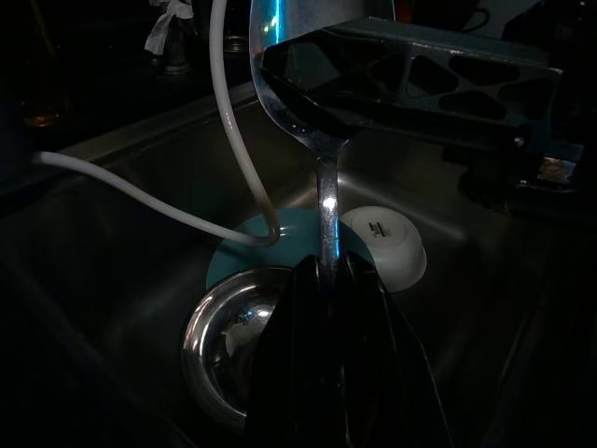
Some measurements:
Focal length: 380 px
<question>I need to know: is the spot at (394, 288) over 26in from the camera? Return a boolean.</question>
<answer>false</answer>
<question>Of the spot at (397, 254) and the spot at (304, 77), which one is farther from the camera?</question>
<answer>the spot at (397, 254)</answer>
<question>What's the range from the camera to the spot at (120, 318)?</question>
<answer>15.9in</answer>
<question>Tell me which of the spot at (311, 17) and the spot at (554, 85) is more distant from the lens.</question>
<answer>the spot at (311, 17)</answer>
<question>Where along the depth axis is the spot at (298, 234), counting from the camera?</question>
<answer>19.4in</answer>
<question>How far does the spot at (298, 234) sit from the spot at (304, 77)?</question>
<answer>15.7in</answer>
